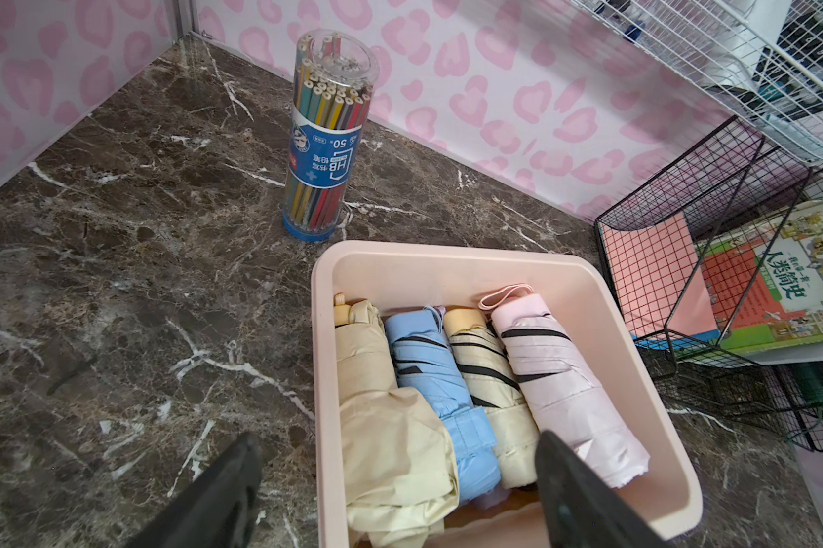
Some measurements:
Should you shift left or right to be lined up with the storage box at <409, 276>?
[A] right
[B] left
A
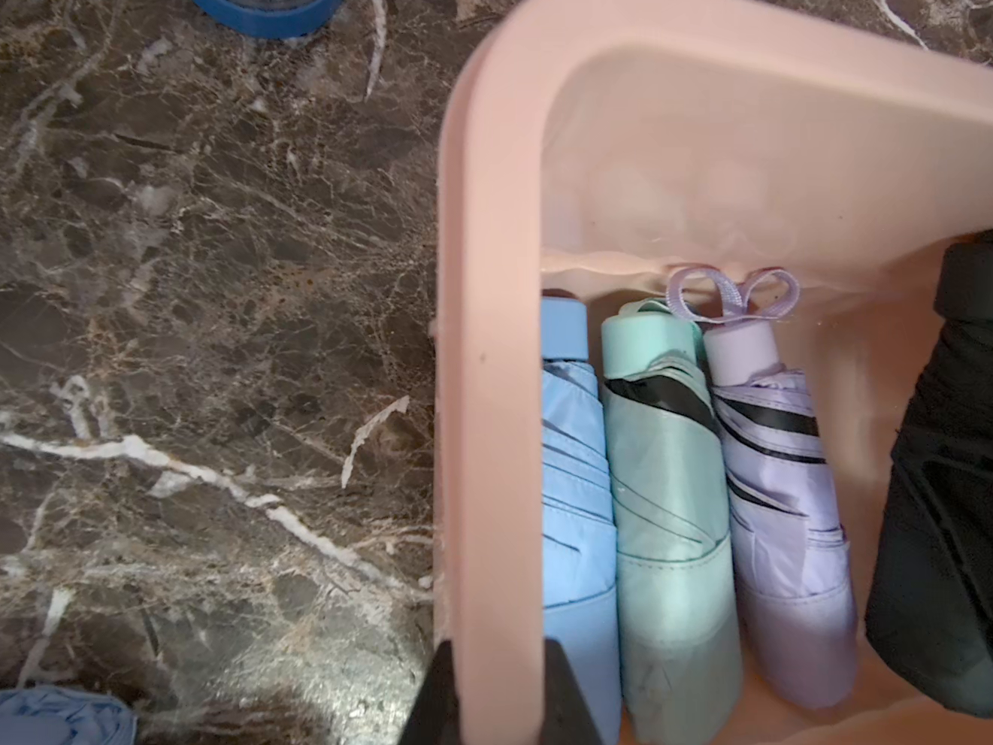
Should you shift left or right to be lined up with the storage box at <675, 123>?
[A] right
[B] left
A
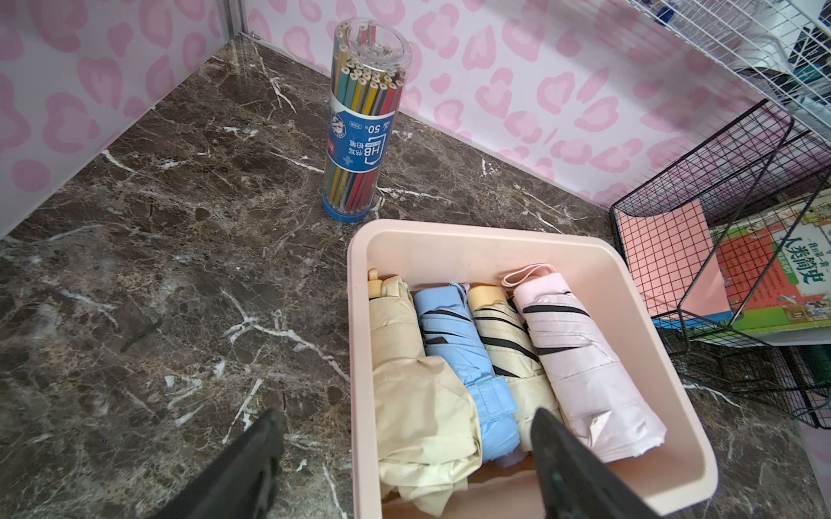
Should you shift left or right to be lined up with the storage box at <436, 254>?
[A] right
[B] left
A
